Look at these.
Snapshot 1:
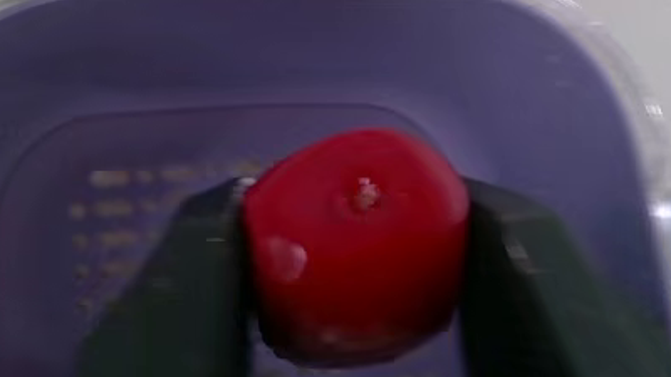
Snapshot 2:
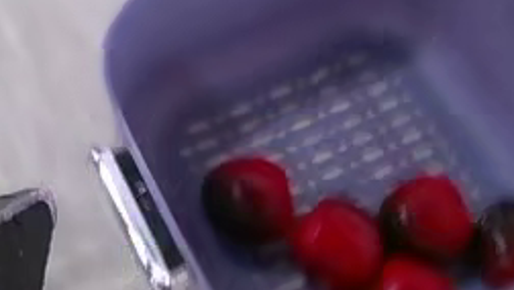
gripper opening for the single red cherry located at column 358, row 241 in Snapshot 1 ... 26 millimetres
